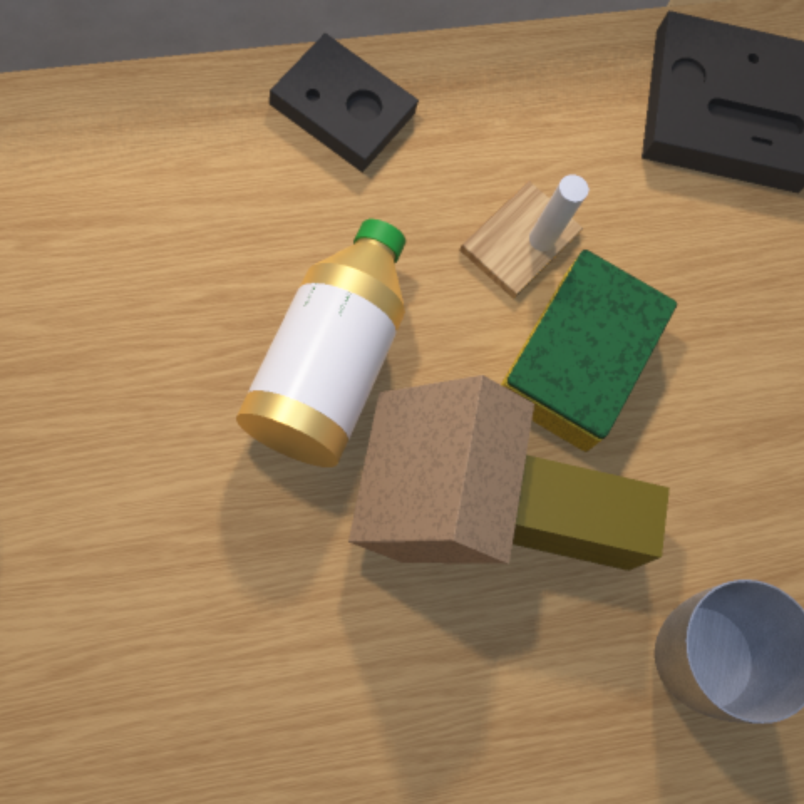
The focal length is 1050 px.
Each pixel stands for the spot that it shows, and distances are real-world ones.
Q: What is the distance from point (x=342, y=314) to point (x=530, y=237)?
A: ~16 cm
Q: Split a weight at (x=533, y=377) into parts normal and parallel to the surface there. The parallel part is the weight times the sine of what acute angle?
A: ~0°
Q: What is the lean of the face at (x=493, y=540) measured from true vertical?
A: ~54°
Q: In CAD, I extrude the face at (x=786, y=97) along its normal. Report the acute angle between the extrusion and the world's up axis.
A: ~0°
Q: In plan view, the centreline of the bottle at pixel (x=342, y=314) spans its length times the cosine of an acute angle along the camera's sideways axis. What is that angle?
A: ~68°
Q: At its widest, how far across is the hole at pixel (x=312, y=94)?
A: ~1 cm
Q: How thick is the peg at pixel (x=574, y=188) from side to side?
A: ~2 cm
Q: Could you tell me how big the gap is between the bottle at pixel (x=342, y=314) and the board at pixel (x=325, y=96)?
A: ~6 cm
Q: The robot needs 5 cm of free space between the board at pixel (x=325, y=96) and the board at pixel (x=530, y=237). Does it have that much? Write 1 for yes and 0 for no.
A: 1
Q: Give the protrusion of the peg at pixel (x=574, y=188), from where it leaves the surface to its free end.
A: ~7 cm
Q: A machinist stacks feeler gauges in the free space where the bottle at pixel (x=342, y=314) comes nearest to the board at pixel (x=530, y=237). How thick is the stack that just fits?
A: ~5 cm
